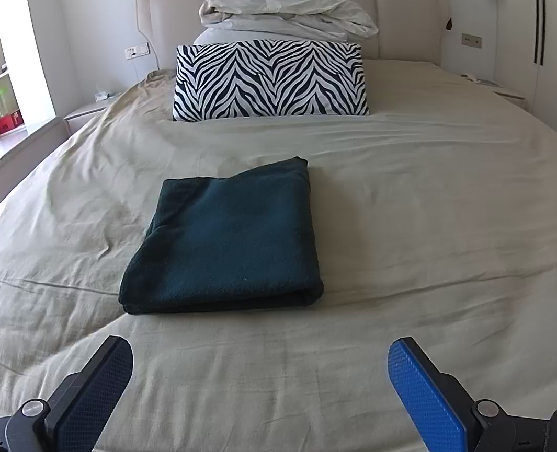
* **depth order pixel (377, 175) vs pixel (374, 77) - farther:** Pixel (374, 77)
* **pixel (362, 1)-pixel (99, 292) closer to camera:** Pixel (99, 292)
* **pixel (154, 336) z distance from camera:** 32.7 cm
